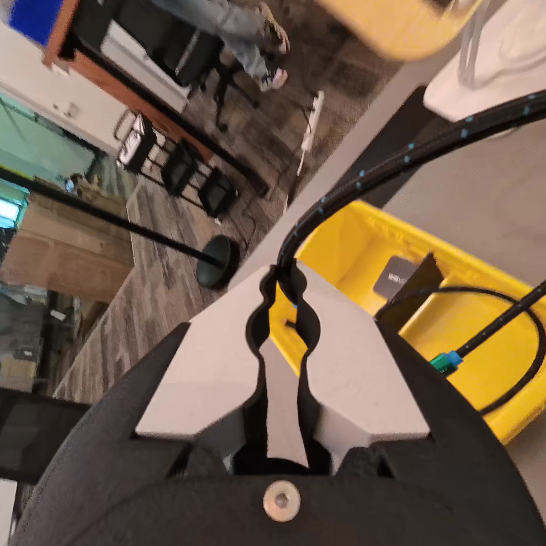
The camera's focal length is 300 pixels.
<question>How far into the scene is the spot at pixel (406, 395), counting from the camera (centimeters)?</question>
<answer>6.8 cm</answer>
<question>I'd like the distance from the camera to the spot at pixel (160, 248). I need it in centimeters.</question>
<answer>287.9 cm</answer>
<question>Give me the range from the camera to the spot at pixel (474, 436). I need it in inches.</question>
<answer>2.3 in</answer>
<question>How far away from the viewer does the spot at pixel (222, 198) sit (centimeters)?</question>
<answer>211.4 cm</answer>
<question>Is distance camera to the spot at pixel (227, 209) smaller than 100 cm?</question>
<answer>no</answer>
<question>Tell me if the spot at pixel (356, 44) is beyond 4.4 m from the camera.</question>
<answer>no</answer>
